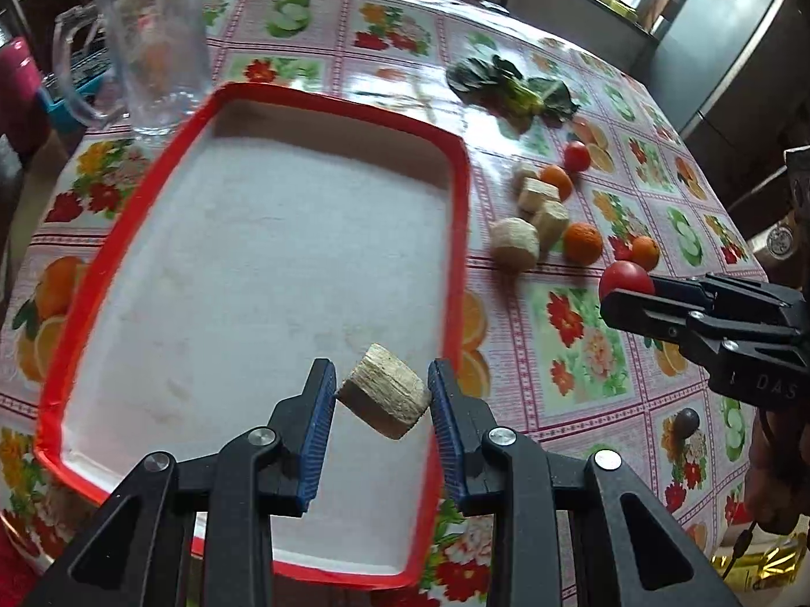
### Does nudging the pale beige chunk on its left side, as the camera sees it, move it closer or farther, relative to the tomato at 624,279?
closer

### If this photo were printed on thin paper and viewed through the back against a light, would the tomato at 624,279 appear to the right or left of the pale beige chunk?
left

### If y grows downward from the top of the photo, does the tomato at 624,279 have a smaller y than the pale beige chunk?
yes

